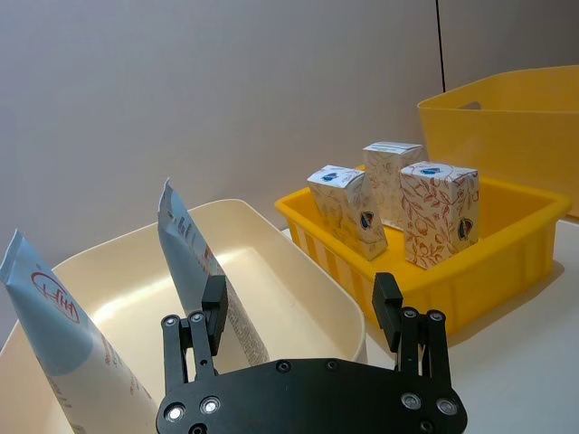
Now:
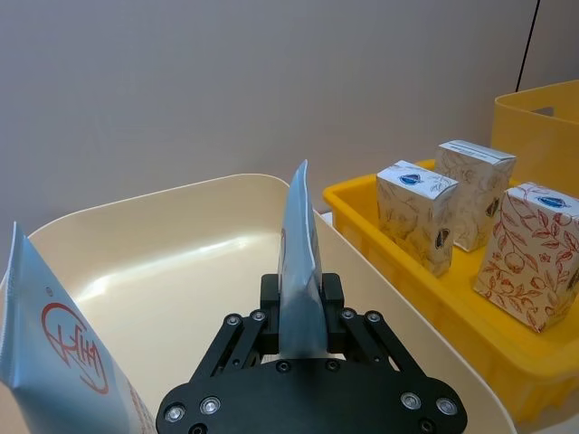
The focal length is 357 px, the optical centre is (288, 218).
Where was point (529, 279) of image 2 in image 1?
[434, 237]
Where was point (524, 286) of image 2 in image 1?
[433, 244]
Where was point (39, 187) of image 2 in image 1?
[53, 236]
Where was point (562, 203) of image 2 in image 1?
[437, 171]
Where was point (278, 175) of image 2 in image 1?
[244, 199]
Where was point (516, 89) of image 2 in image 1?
[444, 92]
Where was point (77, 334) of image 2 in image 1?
[58, 293]
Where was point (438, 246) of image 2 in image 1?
[365, 227]
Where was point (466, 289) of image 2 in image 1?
[400, 260]
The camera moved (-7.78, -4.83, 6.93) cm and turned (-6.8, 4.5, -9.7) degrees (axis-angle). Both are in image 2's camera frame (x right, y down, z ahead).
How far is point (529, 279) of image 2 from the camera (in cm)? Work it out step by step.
Same point in image 1: (434, 237)
Lens distortion: small
Without the rotation = (434, 237) rotated by (6.8, -4.5, 9.7) degrees = (400, 216)
Shift in x = 400 - 529 = -129 px
Pixels from centre = 400 - 288 = 112 px
Depth = (focal length × move right - pixels from centre × move ahead) / shift = (357 × (-7.78) - 112 × 6.93) / (-129) = (-2777.46 - 776.16) / (-129) = -3553.62 / (-129) = 27.5 cm
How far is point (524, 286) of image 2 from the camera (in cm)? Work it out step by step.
Same point in image 1: (433, 244)
Lens distortion: small
Without the rotation = (433, 244) rotated by (6.8, -4.5, 9.7) degrees = (398, 223)
Shift in x = 398 - 524 = -126 px
Pixels from centre = 398 - 288 = 110 px
Depth = (focal length × move right - pixels from centre × move ahead) / shift = (357 × (-7.78) - 110 × 6.93) / (-126) = (-2777.46 - 762.3) / (-126) = -3539.76 / (-126) = 28.1 cm
